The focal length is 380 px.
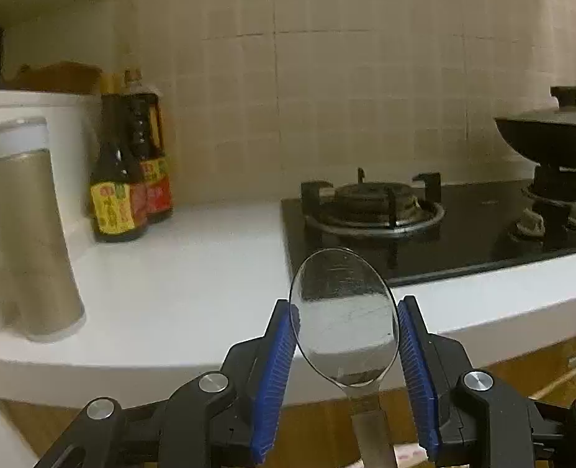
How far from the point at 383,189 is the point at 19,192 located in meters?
0.491

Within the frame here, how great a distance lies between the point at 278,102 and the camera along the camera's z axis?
2.542 ft

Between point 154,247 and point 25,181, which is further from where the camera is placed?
point 154,247

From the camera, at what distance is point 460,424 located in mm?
67

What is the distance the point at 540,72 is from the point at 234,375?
3.431 ft

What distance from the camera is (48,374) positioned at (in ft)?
0.895

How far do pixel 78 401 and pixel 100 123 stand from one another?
460 millimetres

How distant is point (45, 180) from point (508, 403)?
360 mm

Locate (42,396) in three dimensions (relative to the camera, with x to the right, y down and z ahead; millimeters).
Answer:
(-237, 152, 282)

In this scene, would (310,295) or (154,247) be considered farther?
(154,247)

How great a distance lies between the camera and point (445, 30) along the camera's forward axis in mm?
735

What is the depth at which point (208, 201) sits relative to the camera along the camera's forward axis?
0.819 m

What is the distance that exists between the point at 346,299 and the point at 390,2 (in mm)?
823

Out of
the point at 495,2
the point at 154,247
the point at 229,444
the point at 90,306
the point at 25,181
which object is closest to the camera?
the point at 229,444

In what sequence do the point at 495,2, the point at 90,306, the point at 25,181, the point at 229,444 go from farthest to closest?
the point at 495,2 → the point at 90,306 → the point at 25,181 → the point at 229,444

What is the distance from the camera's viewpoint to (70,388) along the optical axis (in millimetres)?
277

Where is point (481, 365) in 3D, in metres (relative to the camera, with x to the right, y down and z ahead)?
(0.165, 0.119, 0.289)

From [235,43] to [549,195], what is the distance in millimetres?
696

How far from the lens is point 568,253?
363 mm

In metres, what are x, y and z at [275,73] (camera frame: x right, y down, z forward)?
(-0.034, -0.336, 0.756)

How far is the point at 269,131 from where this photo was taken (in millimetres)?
793

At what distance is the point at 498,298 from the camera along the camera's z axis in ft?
1.006

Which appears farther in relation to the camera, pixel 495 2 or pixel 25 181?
pixel 495 2
